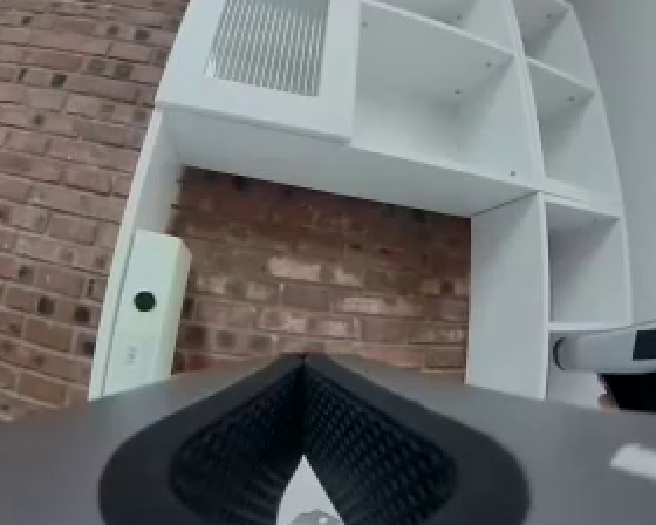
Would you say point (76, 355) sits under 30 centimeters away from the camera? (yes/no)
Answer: No
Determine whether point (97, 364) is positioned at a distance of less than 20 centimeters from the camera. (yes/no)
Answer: No
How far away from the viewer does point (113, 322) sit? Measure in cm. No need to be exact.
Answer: 41
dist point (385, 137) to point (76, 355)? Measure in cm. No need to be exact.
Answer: 86
